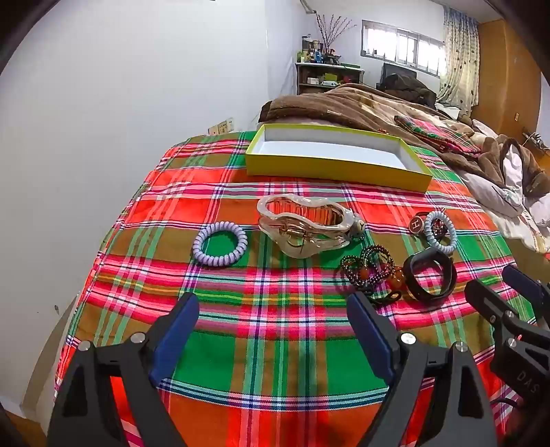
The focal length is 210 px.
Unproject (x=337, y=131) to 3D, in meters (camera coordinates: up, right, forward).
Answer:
(0.201, 0.126, 0.357)

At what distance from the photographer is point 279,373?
4.82 inches

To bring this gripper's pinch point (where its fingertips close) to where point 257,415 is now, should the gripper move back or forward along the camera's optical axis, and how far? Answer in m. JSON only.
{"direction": "back", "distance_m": 0.031}

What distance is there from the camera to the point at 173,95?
0.781 meters

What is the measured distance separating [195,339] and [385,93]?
201.9 cm

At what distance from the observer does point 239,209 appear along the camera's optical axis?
240 mm

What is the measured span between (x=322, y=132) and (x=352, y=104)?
1.427 ft

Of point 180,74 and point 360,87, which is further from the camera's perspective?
point 360,87

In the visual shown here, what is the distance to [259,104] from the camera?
4.820 feet

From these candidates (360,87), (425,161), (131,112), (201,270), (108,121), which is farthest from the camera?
(360,87)

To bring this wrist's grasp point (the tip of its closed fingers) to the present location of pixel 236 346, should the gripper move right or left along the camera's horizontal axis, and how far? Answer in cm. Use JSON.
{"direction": "left", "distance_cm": 2.5}

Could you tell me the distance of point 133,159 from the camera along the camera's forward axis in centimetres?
74.5

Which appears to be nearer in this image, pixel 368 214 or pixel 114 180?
pixel 368 214

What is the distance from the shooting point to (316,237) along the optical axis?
18.1cm

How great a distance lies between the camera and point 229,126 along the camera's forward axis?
4.162ft

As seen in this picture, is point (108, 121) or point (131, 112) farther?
point (131, 112)

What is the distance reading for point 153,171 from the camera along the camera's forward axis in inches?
13.20

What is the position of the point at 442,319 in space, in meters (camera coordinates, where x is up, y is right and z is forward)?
(-0.074, 0.153, 0.132)

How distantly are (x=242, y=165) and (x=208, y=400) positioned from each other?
308 millimetres

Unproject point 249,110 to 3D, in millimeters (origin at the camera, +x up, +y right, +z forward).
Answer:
(948, -172, 1387)

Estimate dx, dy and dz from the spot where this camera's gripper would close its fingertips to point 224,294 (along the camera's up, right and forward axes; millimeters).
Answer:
(-13, -39, 37)

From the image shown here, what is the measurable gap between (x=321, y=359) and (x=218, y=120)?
1.354 m

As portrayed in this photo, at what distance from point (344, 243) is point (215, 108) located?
1255mm

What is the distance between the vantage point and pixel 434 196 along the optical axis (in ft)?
0.836

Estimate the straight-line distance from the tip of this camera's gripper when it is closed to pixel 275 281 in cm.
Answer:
4.6

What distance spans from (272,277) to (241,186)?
145 mm

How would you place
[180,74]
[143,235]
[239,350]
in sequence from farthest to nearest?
[180,74]
[143,235]
[239,350]
